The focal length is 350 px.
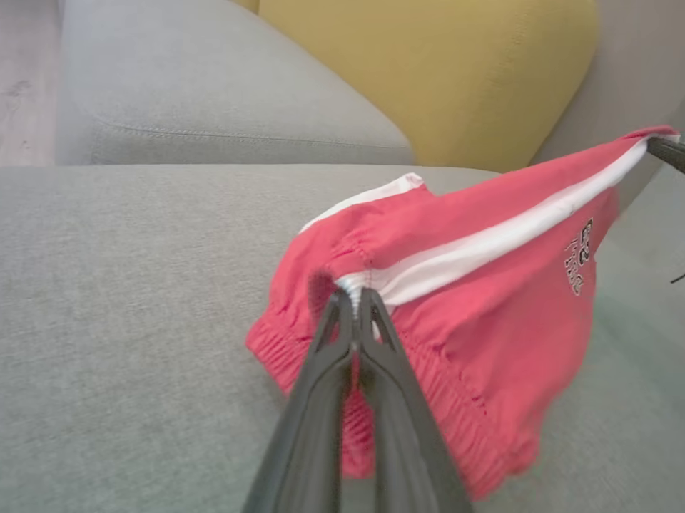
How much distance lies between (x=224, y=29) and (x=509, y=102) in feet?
2.051

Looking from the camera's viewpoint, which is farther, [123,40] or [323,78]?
[323,78]

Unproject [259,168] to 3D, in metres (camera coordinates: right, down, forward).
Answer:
(-0.085, -0.090, 0.365)

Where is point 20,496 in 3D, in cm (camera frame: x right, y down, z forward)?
(-10.8, 8.1, 11.0)

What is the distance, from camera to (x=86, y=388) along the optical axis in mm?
141

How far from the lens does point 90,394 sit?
14.0cm

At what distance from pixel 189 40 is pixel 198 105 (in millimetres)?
264

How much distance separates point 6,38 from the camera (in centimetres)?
135.5

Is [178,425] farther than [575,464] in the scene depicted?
No

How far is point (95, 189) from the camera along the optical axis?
251 millimetres

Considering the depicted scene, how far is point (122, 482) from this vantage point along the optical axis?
0.397ft

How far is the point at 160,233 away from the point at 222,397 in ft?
0.402

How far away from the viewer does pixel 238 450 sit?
139mm

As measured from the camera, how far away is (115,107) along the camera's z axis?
0.431 meters

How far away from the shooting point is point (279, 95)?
0.572 meters

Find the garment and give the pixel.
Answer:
(467, 300)

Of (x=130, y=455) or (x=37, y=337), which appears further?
(x=37, y=337)

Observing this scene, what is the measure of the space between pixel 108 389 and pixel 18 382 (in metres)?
0.034
